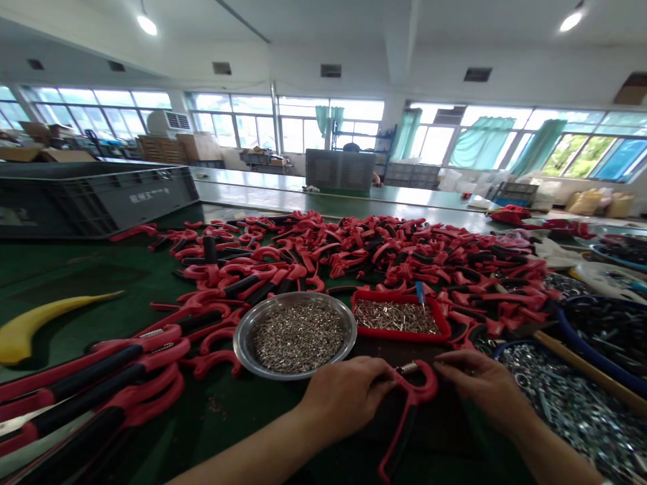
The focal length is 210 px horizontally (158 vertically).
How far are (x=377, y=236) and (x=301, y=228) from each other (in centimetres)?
27.2

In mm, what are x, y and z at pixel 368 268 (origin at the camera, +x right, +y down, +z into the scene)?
(128, 97, 577)

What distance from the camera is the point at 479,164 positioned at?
17.135 ft

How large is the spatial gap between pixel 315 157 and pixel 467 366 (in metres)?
1.911

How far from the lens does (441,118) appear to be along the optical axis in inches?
182.27

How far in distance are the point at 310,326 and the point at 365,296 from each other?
0.150 meters

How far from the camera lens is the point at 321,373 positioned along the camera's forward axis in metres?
0.241

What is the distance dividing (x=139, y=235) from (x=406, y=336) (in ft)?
2.929

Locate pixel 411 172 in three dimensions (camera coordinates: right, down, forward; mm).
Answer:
(2103, -2187, 4770)

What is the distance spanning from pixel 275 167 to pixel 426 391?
7.132 meters

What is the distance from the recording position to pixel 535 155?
468.8 cm

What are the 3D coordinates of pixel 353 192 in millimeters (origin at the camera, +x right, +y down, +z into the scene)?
(295, -624, 1978)

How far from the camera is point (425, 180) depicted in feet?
15.718

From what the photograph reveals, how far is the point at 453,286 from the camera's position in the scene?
1.648 feet

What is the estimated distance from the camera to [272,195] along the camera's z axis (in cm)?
767.8

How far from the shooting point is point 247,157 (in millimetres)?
6650

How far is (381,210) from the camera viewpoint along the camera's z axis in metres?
6.796
